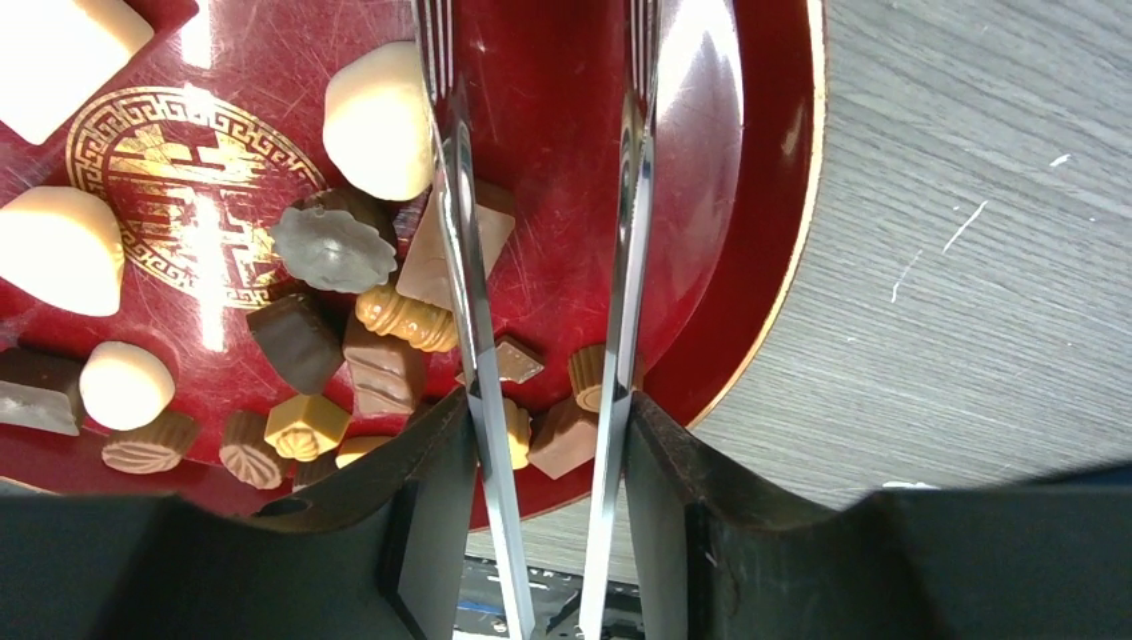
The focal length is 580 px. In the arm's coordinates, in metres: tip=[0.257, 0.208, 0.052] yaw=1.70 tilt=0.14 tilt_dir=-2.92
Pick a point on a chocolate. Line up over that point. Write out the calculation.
Chocolate: at (40, 400)
Going straight down, the gripper lands at: (550, 299)
Error right in the image ≈ -0.169 m
Error up in the image ≈ -0.031 m
Image right, in the arm's axes = (cos(yaw), sin(yaw)) = (cos(1.70), sin(1.70)) = (-0.129, 0.992)
Image up, in the arm's axes = (-sin(yaw), cos(yaw)) = (-0.992, -0.129)
Move = error right × image right + error up × image up = -0.169 × (-0.129, 0.992) + (-0.031) × (-0.992, -0.129) = (0.053, -0.164) m
Goal = tip + move = (0.257, 0.208) + (0.053, -0.164) = (0.310, 0.044) m
Length of the move = √(0.053² + (-0.164)²) = 0.172 m
Lined up already (within 0.02 m)? 0.172 ≥ 0.02, so no
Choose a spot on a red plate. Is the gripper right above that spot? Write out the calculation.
Red plate: at (190, 143)
Going straight down, the gripper lands at: (550, 299)
Error right in the image ≈ -0.088 m
Error up in the image ≈ 0.053 m
Image right, in the arm's axes = (cos(yaw), sin(yaw)) = (cos(1.70), sin(1.70)) = (-0.129, 0.992)
Image up, in the arm's axes = (-sin(yaw), cos(yaw)) = (-0.992, -0.129)
Move = error right × image right + error up × image up = -0.088 × (-0.129, 0.992) + 0.053 × (-0.992, -0.129) = (-0.041, -0.094) m
Goal = tip + move = (0.257, 0.208) + (-0.041, -0.094) = (0.216, 0.114) m
Length of the move = √((-0.041)² + (-0.094)²) = 0.103 m
Lined up (within 0.02 m)? 0.103 ≥ 0.02, so no
